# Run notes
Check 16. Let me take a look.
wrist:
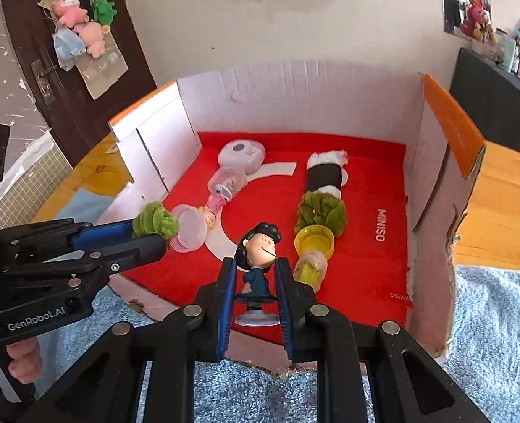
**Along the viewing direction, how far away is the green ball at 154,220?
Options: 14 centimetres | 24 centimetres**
14 centimetres

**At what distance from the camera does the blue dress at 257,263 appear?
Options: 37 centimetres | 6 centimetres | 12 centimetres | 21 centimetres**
12 centimetres

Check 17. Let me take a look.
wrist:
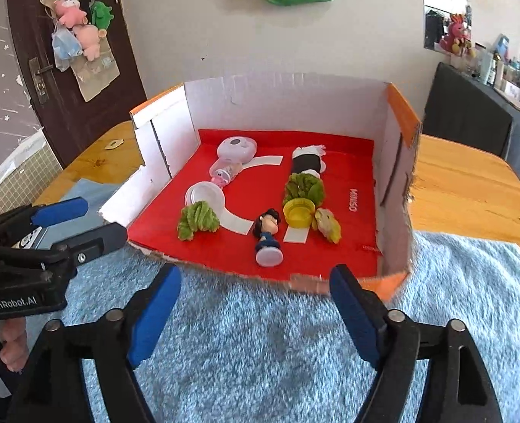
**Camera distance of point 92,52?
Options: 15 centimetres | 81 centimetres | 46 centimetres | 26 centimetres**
81 centimetres

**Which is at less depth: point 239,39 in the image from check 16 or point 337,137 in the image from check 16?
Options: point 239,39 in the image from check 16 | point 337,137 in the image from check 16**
point 337,137 in the image from check 16

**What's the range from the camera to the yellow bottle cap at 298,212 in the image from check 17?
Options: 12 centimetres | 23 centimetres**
23 centimetres

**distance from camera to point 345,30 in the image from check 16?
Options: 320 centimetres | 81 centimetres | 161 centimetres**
81 centimetres

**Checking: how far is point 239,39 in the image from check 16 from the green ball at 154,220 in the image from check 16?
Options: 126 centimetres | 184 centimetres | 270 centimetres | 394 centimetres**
126 centimetres

